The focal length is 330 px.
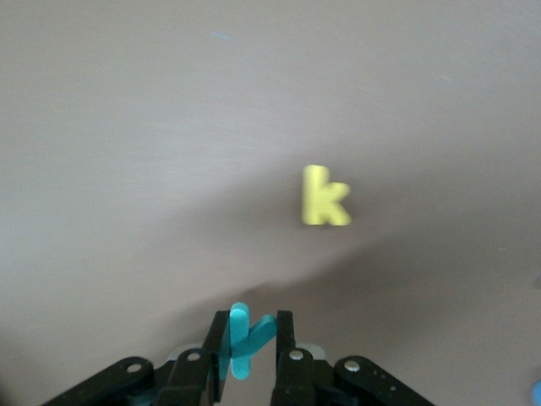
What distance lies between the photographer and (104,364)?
20.4 centimetres

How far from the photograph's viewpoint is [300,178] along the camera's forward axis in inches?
7.52

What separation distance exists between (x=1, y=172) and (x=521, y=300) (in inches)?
12.68

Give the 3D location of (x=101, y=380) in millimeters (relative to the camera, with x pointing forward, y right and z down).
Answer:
(102, -54, 55)

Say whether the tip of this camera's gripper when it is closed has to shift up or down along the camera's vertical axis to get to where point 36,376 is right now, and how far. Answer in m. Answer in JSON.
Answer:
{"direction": "down", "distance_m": 0.045}

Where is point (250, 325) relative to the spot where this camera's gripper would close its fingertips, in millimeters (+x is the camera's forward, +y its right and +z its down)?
(36, -3, 10)

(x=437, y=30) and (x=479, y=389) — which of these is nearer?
(x=437, y=30)

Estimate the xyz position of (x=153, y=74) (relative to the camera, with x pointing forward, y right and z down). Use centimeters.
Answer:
(18.5, -6.8, -7.5)

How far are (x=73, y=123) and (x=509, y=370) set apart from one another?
30.3 centimetres

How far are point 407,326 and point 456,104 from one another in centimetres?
13.5

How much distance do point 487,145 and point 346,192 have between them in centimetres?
8.6

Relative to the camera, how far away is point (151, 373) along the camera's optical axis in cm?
11.1

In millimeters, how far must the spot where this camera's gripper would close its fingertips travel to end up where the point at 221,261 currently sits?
48

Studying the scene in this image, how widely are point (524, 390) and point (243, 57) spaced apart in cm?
26.5

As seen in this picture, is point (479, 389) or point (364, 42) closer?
point (364, 42)

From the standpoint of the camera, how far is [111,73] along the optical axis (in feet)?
0.607

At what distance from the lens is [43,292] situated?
0.653 ft

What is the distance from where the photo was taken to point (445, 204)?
0.193m

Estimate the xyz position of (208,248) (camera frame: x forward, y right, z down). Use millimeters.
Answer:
(196, -39, 25)

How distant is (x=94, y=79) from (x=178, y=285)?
0.129 meters

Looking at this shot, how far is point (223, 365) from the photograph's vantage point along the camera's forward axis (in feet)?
0.461

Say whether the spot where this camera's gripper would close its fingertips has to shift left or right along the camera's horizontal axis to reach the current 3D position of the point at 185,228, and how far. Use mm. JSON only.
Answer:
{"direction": "left", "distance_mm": 42}

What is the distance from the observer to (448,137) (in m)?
0.188

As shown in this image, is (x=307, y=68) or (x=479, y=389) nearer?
(x=307, y=68)

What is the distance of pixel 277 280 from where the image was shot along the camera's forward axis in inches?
7.78
